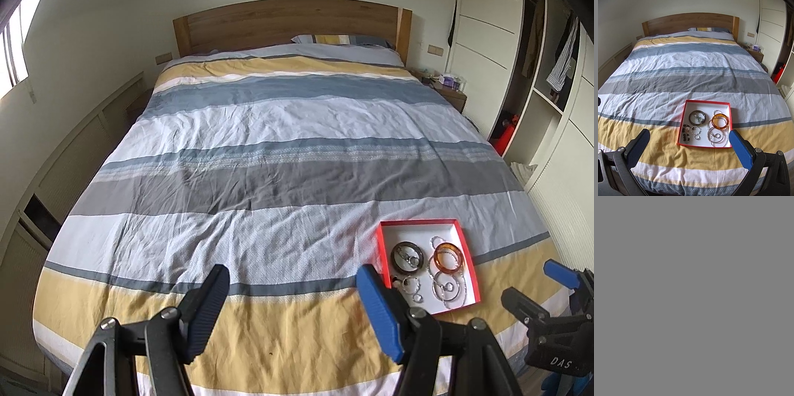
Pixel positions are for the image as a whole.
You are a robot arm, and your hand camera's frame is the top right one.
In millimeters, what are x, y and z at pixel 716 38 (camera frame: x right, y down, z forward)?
(337, -932, 1227)

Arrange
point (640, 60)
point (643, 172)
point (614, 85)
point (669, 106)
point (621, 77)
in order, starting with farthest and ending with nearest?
point (640, 60) > point (621, 77) > point (614, 85) > point (669, 106) > point (643, 172)

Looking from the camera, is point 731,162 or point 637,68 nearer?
point 731,162

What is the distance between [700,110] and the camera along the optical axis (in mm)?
433

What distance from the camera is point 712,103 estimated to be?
1.413 feet

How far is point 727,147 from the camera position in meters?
0.294

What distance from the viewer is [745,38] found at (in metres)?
1.464

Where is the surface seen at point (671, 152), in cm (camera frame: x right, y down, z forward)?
(-9.1, 21.1, 30.3)

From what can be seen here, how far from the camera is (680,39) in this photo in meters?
1.175

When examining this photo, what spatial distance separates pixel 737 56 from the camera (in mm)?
835

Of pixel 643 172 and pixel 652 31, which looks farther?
pixel 652 31

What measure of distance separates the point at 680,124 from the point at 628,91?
0.448 meters

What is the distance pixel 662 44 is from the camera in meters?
1.139

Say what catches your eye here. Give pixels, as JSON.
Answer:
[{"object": "amber bangle", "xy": [720, 121]}, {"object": "dark bangle", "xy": [697, 118]}]

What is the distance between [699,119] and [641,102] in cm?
33.2

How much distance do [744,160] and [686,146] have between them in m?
0.296

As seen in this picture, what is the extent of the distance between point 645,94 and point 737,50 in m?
1.108

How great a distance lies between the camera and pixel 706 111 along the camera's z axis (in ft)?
1.407
